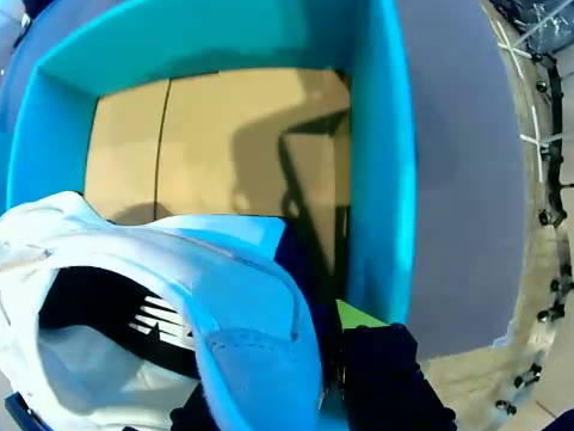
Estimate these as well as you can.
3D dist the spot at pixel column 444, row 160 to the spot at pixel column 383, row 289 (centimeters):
19.0
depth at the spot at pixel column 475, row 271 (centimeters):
22.3
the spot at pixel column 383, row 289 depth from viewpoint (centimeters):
11.3
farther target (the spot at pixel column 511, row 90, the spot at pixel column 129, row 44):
spot at pixel column 511, row 90
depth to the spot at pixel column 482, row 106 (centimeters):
21.5
